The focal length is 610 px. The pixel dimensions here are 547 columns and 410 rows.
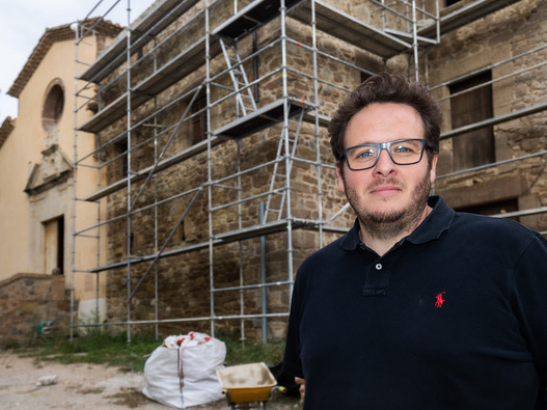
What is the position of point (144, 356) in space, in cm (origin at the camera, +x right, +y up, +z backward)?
(-227, -266, -1063)

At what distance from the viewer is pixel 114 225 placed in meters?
15.0

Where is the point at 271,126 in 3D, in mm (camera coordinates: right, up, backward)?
(-38, 1296, -9917)

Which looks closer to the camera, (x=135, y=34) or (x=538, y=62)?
(x=538, y=62)

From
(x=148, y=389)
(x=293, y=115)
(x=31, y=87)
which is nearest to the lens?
(x=148, y=389)

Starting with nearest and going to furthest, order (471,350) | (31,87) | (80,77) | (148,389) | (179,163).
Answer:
1. (471,350)
2. (148,389)
3. (179,163)
4. (80,77)
5. (31,87)

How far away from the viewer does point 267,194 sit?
9188 millimetres

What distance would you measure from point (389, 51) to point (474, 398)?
10.1 meters

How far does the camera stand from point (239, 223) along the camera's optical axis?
34.9 ft

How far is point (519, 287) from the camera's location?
55.5 inches

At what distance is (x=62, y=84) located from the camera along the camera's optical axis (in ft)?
56.9

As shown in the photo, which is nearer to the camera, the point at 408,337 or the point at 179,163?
the point at 408,337

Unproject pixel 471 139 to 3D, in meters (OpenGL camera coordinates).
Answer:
(3.33, 1.10, -10.31)

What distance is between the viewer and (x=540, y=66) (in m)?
9.46

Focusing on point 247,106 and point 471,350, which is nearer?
point 471,350

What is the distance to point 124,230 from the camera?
14.6 metres

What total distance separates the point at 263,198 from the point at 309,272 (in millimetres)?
8427

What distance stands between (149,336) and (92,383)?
13.1 feet

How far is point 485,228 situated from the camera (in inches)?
59.2

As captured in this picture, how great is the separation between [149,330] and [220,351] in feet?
18.7

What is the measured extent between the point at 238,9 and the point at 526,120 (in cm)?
534

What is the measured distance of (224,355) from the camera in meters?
7.82

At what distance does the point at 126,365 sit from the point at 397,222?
363 inches
